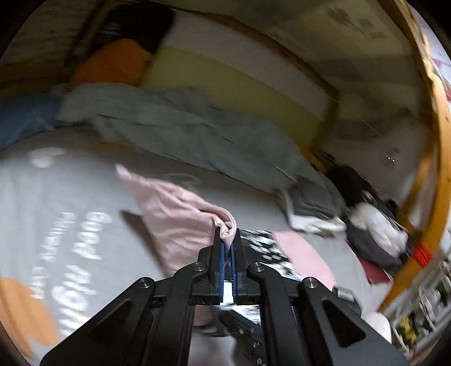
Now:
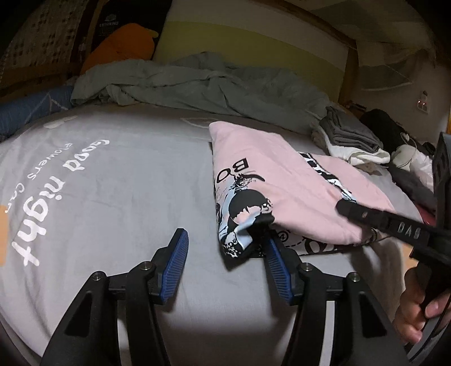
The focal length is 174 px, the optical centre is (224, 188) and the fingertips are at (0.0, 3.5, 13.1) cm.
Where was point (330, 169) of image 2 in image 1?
[286, 249]
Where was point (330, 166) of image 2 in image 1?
[287, 244]
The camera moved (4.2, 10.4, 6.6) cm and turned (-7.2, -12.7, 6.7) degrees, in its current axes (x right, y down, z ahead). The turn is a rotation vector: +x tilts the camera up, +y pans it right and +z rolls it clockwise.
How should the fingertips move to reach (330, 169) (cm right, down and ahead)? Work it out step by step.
In image 1: (286, 249)
Lens distortion: too large to triangulate
Estimated depth ≈ 26.1 cm
Right of the camera ≈ 18.6 cm
Down from the camera ≈ -3.3 cm
Offset = (right, down, depth) − fingertips = (18.6, -3.3, 26.1) − (0.0, 3.5, 13.1) = (18.6, -6.8, 13.0) cm
Between the fingers? no
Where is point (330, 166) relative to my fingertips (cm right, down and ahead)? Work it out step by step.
In image 1: (287, 244)
Lens distortion: too large to triangulate
Estimated depth ≈ 27.0 cm
Right of the camera ≈ 19.2 cm
Down from the camera ≈ -3.9 cm
Offset = (right, down, depth) − fingertips = (19.2, -3.9, 27.0) − (0.0, 3.5, 13.1) = (19.2, -7.4, 13.9) cm
Between the fingers? no
